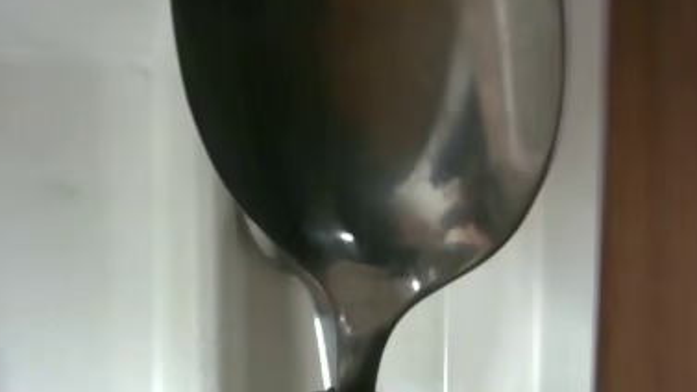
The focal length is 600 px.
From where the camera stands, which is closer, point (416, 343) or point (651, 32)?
point (416, 343)

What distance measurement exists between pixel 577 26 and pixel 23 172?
21.2cm

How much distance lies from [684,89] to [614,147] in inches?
1.72

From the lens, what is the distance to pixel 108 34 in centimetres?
17.6

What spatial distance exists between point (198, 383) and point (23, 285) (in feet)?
0.216

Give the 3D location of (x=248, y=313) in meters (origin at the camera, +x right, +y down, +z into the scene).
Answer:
(-0.034, 0.040, 0.205)

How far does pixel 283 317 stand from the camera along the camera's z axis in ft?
0.694

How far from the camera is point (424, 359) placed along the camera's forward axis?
0.222 metres

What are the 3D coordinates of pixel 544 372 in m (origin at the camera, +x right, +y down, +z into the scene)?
(0.066, 0.059, 0.199)

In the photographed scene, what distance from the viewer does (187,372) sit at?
0.646ft

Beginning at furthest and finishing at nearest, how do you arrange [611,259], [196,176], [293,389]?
[611,259] → [293,389] → [196,176]

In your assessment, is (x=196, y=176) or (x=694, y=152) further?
(x=694, y=152)

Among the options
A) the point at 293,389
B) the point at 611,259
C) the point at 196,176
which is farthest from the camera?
the point at 611,259

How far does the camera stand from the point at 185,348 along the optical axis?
196mm

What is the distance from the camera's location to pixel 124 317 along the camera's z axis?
198 millimetres

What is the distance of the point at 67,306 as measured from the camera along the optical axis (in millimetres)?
195

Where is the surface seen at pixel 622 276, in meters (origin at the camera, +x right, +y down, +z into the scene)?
(0.117, 0.034, 0.254)

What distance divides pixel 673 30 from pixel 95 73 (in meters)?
0.232

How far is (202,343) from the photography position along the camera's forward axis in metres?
0.188

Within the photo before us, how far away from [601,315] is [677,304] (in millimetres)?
39

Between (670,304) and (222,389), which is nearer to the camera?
(222,389)

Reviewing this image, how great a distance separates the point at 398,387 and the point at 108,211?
121 millimetres

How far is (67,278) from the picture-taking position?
0.195 metres
